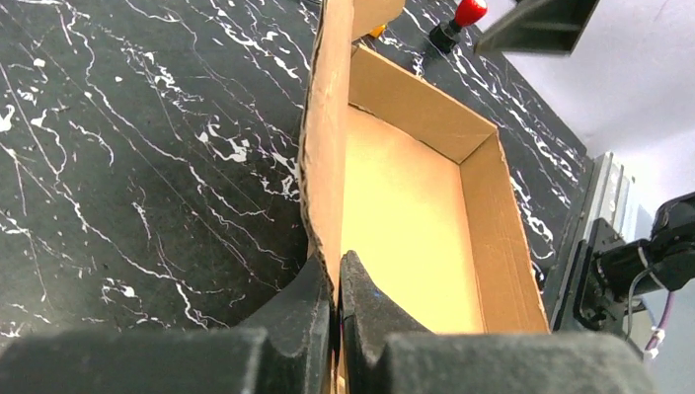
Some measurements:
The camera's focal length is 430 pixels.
sensor-to-point column 600, row 243 distance: 23 inches
point column 409, row 224 vs point column 509, row 350 nearer: point column 509, row 350
camera range to point column 176, row 129: 13 inches
nearer item, point column 137, row 210 vs point column 591, row 82: point column 137, row 210
d(point column 509, row 350, point column 591, row 82): 31 inches
point column 174, row 223 range from camera: 11 inches
